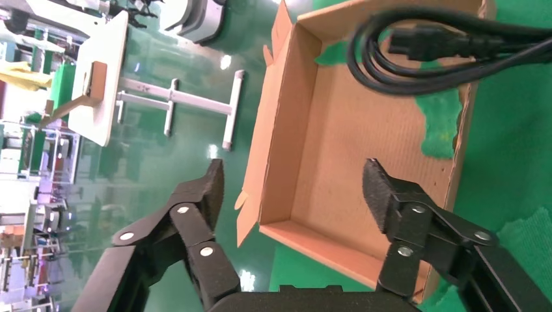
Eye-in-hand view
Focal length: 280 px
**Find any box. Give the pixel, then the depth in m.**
column 280, row 130, 0.33 m

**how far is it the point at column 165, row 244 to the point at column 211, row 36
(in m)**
~2.23 m

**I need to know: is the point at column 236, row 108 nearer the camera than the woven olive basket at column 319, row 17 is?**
not visible

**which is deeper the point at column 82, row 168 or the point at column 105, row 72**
the point at column 82, row 168

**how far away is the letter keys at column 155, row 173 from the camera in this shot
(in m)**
no letter keys in this image

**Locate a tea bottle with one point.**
not in this picture

